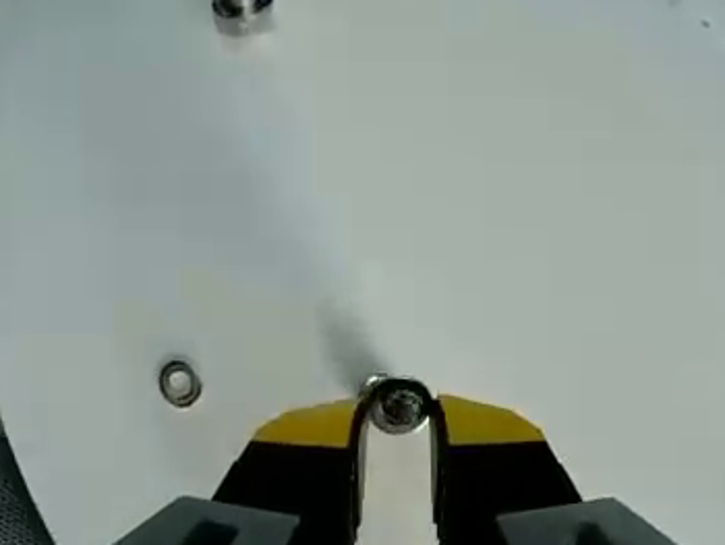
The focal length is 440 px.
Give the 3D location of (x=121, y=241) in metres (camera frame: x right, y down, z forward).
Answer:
(-0.111, -0.011, 0.180)

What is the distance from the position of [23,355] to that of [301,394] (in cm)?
13.7

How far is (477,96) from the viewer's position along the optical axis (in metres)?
0.212

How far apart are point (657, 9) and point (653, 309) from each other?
26.7 cm

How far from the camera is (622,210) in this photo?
0.201 m

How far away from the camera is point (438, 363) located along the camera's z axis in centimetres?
17.6

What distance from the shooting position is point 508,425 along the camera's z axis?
0.092m

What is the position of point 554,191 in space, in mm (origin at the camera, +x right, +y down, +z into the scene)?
(95, -38, 201)

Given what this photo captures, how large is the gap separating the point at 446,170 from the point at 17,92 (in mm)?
268

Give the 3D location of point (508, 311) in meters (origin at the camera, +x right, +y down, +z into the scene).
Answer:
(0.063, 0.018, 0.183)

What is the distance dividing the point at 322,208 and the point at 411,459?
11.3cm

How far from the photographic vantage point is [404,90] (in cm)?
21.0

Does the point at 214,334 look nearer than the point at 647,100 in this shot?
Yes

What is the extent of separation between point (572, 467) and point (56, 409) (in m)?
0.230

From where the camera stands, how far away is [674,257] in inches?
7.71

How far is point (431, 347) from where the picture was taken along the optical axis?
0.583ft

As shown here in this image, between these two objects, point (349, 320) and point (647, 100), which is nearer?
point (349, 320)

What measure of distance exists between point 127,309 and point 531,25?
0.279 metres

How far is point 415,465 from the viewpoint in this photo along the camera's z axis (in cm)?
16.5

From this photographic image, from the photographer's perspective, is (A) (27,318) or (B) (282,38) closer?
(A) (27,318)

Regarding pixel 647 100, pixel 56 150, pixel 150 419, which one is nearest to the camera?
pixel 150 419

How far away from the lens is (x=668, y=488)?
0.164m

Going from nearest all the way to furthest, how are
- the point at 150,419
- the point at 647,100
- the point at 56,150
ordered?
the point at 150,419, the point at 56,150, the point at 647,100
